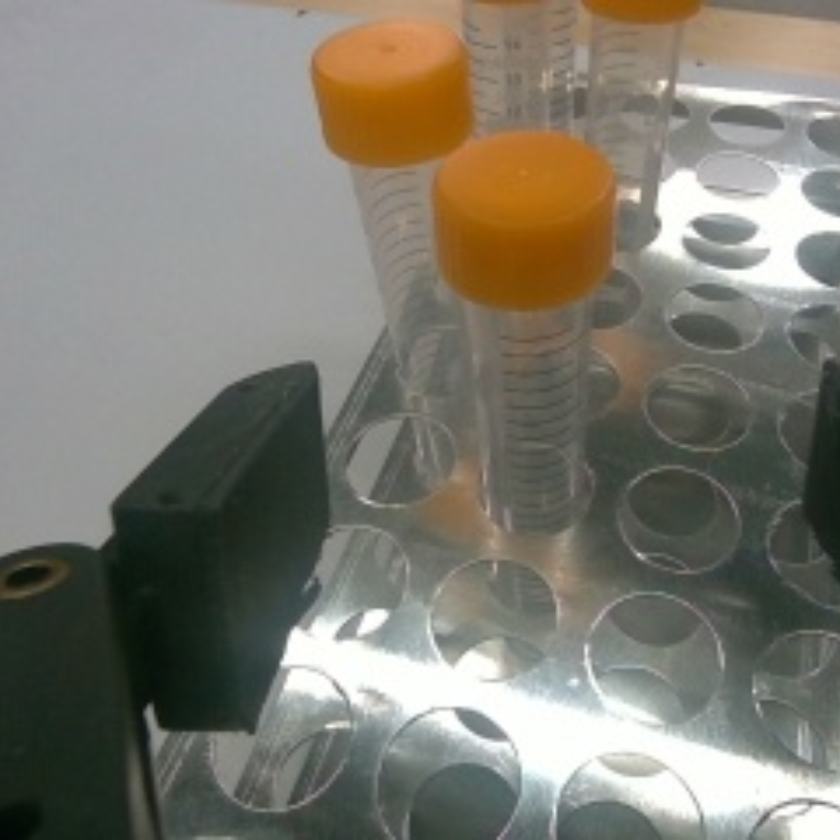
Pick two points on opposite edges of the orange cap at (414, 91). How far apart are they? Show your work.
Actual size ~ 1.9 cm
Edges: (321, 100), (468, 87)
Size in the image = sqrt((468 - 321)**2 + (100 - 87)**2) = 148 px
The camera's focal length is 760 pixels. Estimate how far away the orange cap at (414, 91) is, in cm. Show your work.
Distance = focal length * actual size / size in the image = 760 * 1.9 / 148 = 9.8 cm
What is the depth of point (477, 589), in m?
0.114
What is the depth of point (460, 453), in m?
0.129
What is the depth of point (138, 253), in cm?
27.5
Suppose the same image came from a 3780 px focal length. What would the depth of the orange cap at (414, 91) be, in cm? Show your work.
Distance = focal length * actual size / size in the image = 3780 * 1.9 / 148 = 48.5 cm
